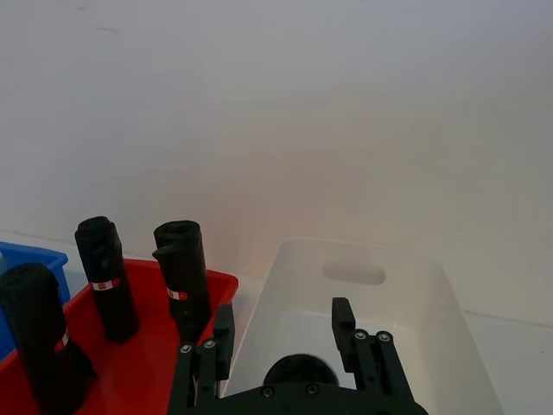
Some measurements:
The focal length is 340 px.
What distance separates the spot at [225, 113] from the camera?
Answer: approx. 0.440 meters
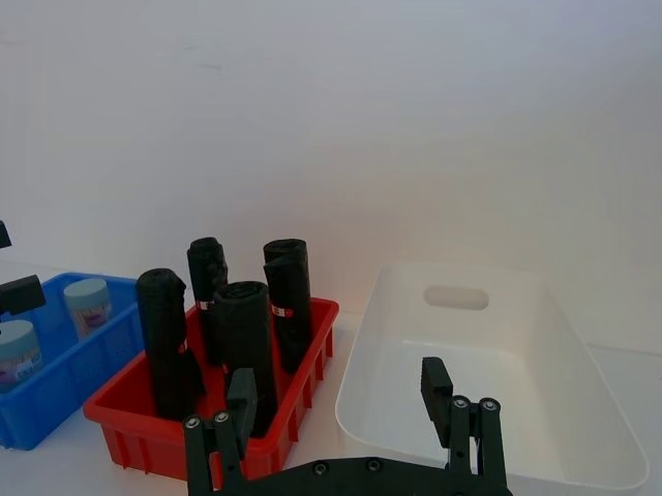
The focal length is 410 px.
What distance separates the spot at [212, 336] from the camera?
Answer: approx. 0.483 meters
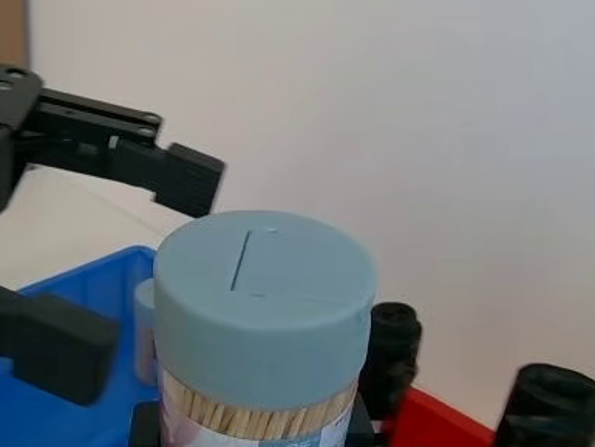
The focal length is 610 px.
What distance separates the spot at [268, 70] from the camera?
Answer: approx. 0.566 meters
